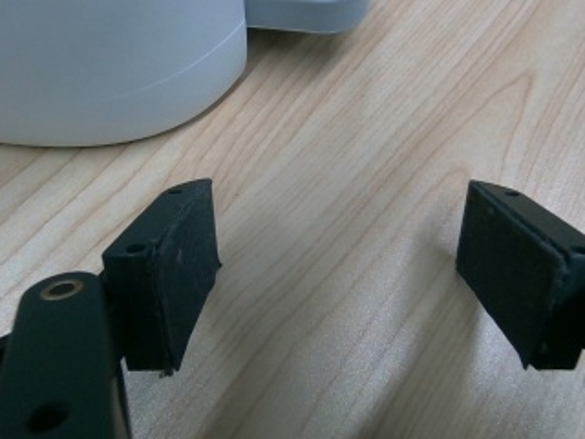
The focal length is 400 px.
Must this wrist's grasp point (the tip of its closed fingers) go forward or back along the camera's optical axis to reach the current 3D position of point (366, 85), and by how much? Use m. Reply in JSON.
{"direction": "forward", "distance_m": 0.025}

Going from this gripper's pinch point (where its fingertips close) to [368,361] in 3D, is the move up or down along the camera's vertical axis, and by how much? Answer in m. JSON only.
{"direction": "down", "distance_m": 0.039}

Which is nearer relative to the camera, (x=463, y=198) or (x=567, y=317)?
(x=567, y=317)

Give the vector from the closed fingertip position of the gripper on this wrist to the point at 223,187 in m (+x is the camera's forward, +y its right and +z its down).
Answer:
(0.009, -0.030, -0.005)

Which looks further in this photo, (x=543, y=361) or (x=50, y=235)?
(x=50, y=235)

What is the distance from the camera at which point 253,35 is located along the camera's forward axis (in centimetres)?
14.3

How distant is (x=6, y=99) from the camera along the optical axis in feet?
0.341

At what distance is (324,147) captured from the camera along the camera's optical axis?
122mm

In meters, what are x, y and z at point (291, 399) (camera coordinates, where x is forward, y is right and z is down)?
(0.091, 0.000, 0.041)

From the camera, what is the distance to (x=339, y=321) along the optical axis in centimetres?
9.9

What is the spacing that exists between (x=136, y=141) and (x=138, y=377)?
2.73 inches

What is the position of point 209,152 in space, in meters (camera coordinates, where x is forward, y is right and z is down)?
(0.122, -0.025, -0.020)

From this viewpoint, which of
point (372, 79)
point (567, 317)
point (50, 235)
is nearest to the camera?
point (567, 317)

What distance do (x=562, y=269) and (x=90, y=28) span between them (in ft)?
0.342

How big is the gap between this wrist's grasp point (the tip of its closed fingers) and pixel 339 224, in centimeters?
0.7

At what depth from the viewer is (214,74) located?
115mm

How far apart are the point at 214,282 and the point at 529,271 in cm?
7.2

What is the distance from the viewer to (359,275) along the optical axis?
4.08 inches

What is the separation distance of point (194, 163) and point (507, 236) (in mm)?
87

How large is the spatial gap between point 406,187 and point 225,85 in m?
0.063

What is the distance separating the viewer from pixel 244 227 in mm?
111

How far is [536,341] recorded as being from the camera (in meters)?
0.064

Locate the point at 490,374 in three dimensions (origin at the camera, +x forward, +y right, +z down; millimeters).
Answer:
(92, 47, 37)

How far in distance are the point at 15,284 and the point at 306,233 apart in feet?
0.251

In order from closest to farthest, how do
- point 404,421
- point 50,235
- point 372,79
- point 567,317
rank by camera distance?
point 567,317
point 404,421
point 50,235
point 372,79

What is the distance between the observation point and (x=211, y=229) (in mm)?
91

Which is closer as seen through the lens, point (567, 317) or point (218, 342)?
point (567, 317)
